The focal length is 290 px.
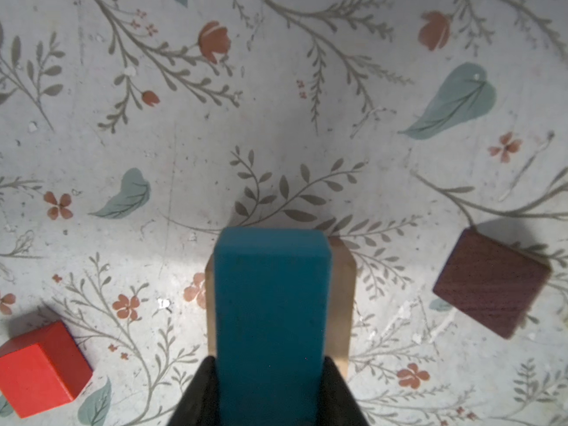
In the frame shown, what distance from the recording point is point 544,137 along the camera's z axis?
0.115m

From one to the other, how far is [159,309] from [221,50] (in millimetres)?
105

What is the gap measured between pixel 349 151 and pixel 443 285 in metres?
0.068

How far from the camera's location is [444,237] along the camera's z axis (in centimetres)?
12.5

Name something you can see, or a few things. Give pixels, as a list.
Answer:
- tan oblongs [341, 308]

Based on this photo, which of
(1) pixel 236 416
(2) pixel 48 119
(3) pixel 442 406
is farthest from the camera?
(3) pixel 442 406

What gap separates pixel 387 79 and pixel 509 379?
0.466 ft

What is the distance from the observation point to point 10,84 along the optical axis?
0.104 m

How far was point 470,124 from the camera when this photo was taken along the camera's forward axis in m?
0.113

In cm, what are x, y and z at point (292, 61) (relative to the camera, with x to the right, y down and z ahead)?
(0.3, -5.1, 10.5)

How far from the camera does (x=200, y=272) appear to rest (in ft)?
0.416

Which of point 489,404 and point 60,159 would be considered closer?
point 60,159

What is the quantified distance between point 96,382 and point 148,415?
0.030m

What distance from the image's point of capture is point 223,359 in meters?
0.082

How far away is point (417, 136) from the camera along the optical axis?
114 millimetres

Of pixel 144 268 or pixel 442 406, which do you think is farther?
pixel 442 406

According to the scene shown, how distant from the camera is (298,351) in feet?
0.270

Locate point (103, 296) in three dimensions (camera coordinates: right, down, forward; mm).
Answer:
(-81, 35, 129)
